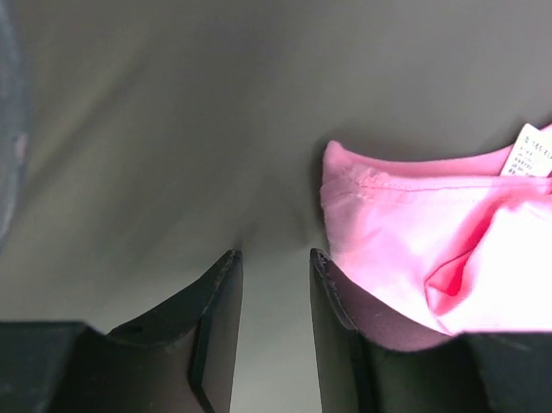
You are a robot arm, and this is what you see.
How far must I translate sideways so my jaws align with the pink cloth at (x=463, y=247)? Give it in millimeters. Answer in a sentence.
The lateral move that lines the hand up with the pink cloth at (x=463, y=247) is 83mm right.
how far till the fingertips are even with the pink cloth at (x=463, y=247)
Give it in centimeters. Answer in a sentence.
The gripper's remaining advance to be level with the pink cloth at (x=463, y=247) is 1.4cm.
